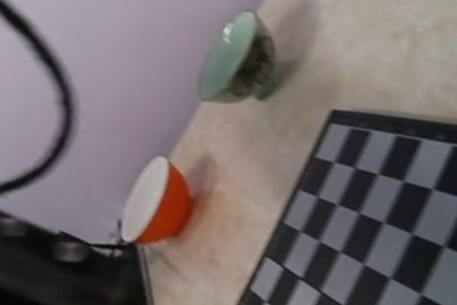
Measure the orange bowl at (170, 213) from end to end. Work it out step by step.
Actual size: about 10.0 cm
Opposite edges: (144, 244), (174, 167)
Size in pixels = sqrt((174 - 144)^2 + (244 - 167)^2) = 83 px
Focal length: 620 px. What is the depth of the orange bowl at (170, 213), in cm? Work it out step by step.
Depth = focal length * actual size / size in pixels = 620 * 10.0 / 83 = 74.7 cm
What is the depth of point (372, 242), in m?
0.410
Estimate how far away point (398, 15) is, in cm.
53.1
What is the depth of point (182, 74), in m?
0.947
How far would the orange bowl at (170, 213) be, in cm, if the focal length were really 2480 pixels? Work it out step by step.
Depth = focal length * actual size / size in pixels = 2480 * 10.0 / 83 = 298.8 cm
